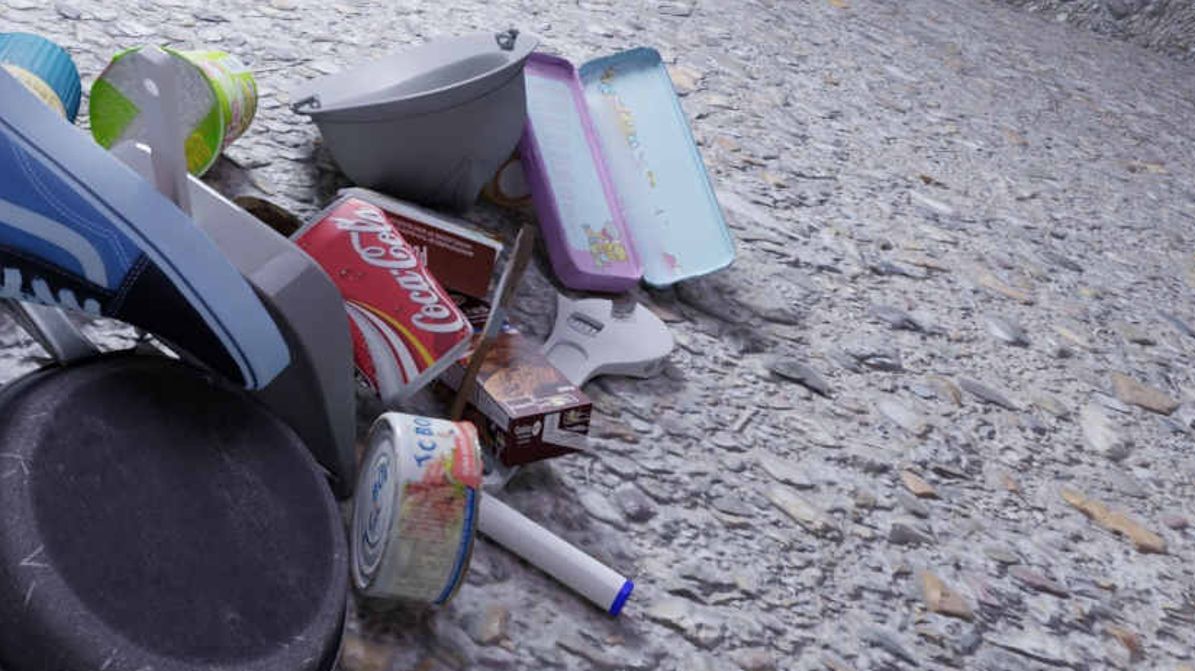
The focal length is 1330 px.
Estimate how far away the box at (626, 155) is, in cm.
103.0
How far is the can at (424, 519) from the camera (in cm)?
62.2
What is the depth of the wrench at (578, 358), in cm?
82.8
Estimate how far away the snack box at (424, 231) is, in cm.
85.7
